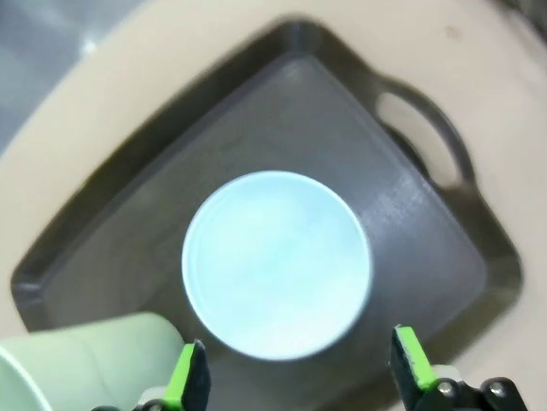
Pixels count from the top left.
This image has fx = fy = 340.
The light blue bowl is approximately 113 mm in width.
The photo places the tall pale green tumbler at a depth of 112 mm.
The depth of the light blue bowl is 205 mm.
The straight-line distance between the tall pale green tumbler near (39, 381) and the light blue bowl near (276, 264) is 146 mm.
